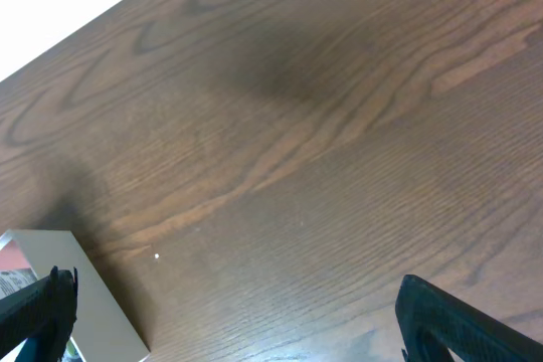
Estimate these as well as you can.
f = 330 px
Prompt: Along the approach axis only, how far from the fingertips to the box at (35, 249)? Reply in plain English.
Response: 21.6 cm ahead.

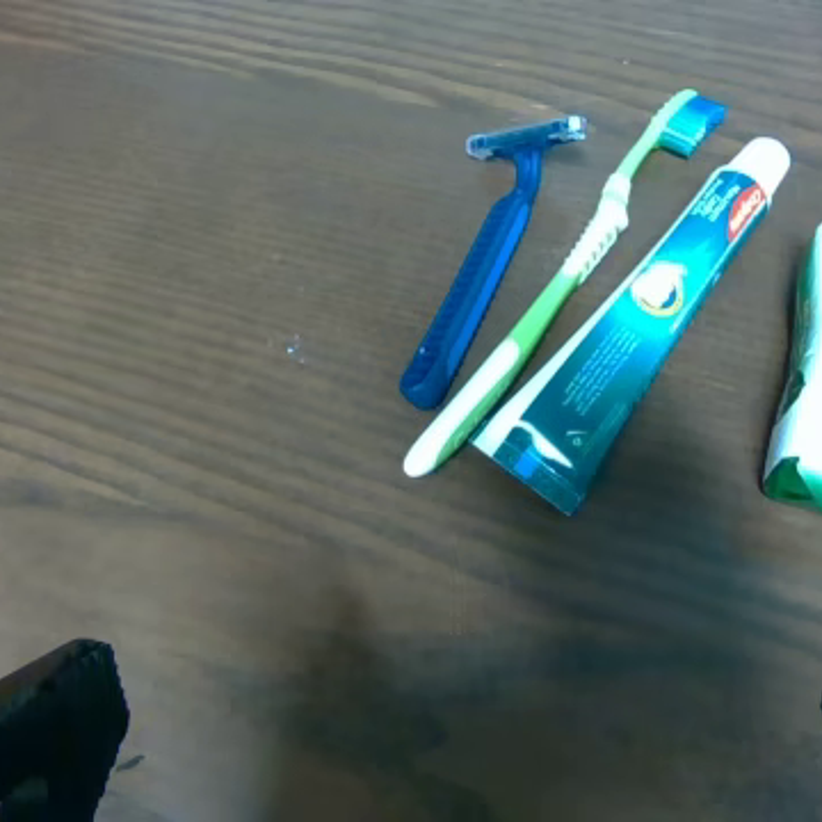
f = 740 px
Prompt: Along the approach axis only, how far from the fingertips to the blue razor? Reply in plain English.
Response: 21.4 cm ahead.

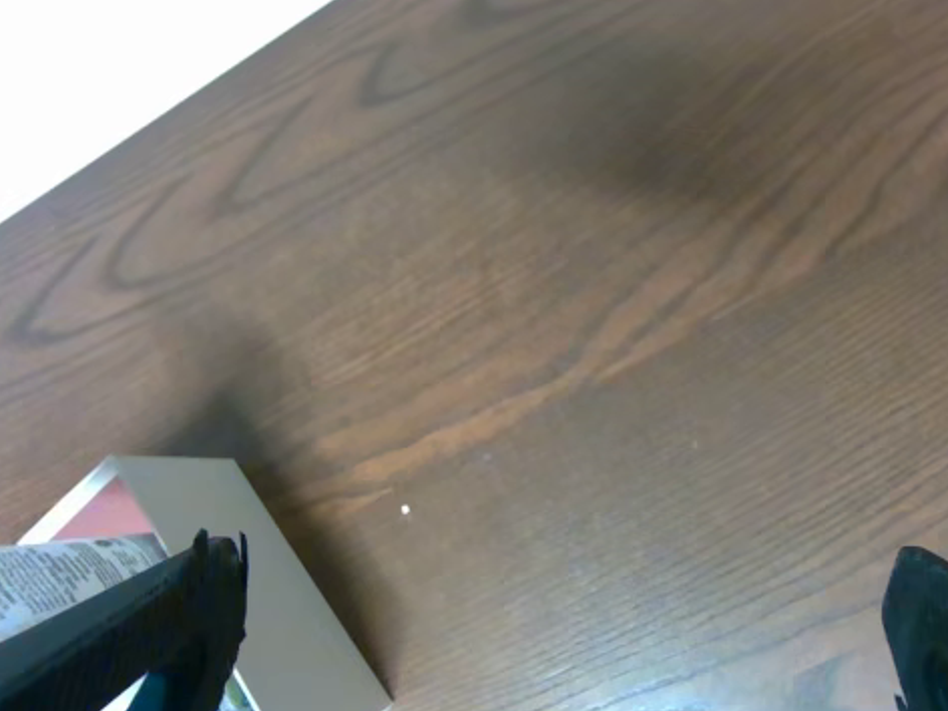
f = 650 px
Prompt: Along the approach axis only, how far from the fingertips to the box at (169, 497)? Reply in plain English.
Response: 21.9 cm ahead.

